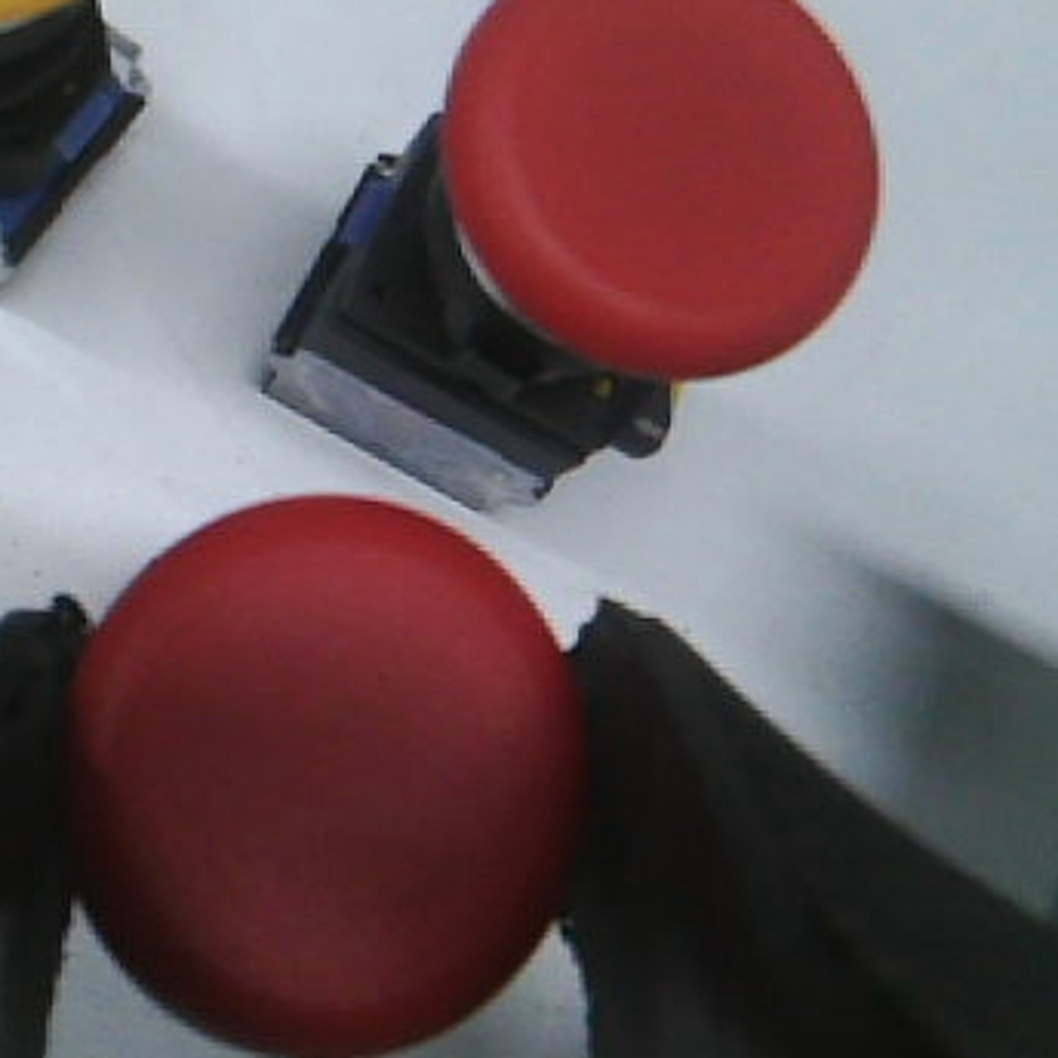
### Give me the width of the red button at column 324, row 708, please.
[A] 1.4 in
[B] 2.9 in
A

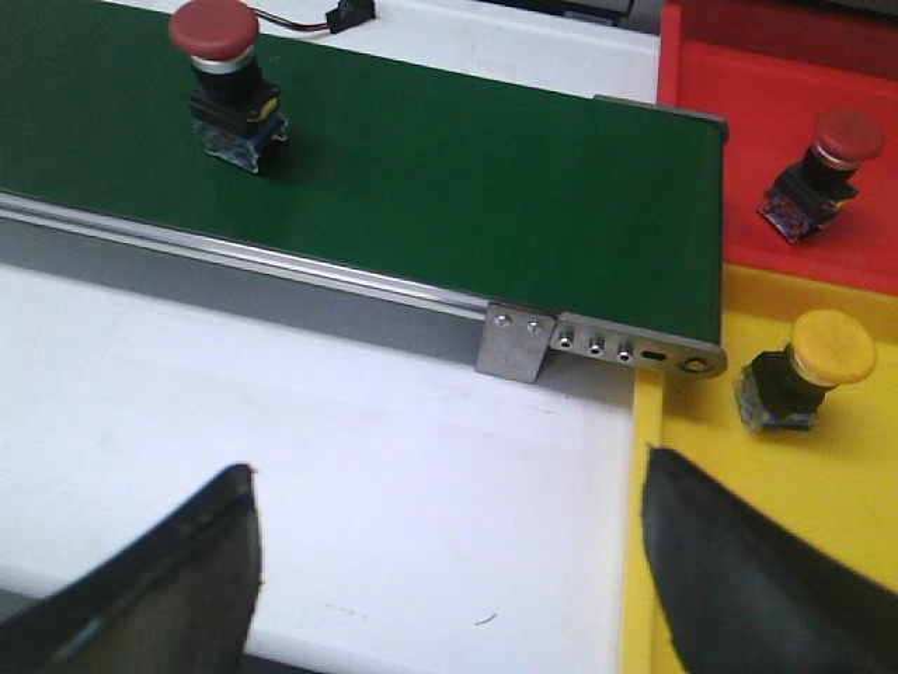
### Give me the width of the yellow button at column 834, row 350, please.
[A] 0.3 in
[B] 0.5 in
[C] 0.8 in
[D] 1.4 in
D

